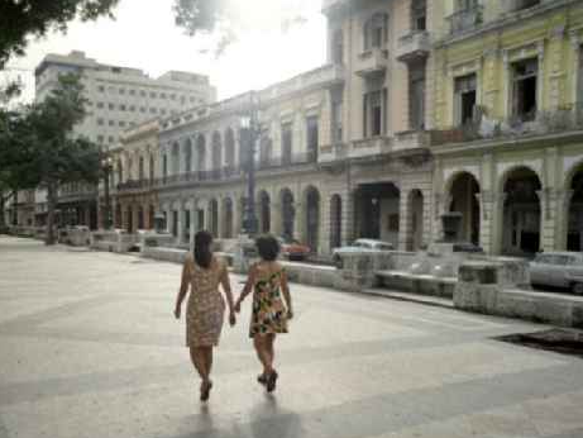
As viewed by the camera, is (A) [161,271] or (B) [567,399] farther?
(A) [161,271]

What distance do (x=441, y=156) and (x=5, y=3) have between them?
71.9ft

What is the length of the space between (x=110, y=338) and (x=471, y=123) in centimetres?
2065

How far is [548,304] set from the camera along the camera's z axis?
10640mm

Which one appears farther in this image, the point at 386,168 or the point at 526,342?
the point at 386,168

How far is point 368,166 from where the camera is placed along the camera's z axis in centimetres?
3035

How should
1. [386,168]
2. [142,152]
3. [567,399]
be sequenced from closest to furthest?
1. [567,399]
2. [386,168]
3. [142,152]

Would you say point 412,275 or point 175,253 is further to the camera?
point 175,253

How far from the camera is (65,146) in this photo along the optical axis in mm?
40532

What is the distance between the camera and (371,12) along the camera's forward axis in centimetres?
3159

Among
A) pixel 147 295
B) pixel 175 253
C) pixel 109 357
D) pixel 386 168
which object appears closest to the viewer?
pixel 109 357

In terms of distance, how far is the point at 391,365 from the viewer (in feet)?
23.9

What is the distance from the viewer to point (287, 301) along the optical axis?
6.10 metres

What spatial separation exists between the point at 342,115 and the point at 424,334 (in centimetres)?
2434

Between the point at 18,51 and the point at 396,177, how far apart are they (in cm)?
2168

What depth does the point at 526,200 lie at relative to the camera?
26475 mm

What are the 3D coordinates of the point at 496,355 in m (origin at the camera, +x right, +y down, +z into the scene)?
(2.68, 1.81, 8.03)

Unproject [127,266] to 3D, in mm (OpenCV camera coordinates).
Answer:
(-6391, 1837, 22105)

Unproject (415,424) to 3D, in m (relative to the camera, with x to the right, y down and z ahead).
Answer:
(1.07, 1.79, 5.14)

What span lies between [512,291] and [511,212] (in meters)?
17.0

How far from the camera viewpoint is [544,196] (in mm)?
23182

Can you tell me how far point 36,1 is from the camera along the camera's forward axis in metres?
7.62

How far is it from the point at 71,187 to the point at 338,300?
65.7 metres
